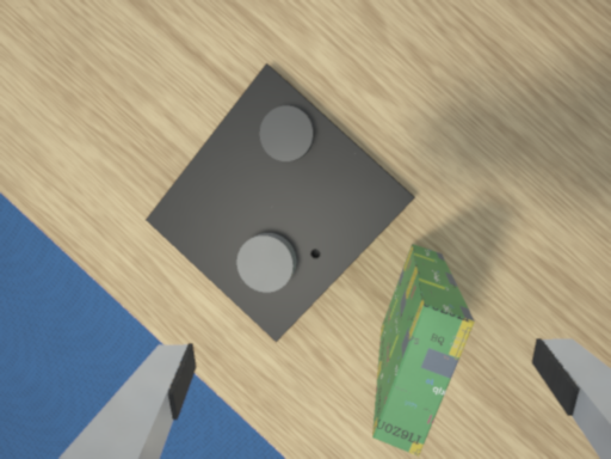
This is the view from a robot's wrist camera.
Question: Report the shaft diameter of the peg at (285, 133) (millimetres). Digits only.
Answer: 33

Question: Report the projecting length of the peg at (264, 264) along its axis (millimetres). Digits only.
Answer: 11

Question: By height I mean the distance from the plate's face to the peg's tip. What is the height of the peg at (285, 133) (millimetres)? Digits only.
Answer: 6

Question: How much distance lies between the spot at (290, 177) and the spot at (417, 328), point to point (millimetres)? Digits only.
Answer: 142

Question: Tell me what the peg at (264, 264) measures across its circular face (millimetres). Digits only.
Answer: 37

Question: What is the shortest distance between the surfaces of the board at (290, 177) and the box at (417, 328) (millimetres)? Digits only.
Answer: 19

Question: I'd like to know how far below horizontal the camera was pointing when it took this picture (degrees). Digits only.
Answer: 76

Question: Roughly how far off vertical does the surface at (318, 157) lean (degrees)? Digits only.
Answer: 90

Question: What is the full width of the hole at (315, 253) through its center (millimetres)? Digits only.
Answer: 7

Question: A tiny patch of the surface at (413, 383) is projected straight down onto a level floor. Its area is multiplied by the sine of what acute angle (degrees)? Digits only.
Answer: 90

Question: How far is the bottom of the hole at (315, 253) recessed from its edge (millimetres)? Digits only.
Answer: 10

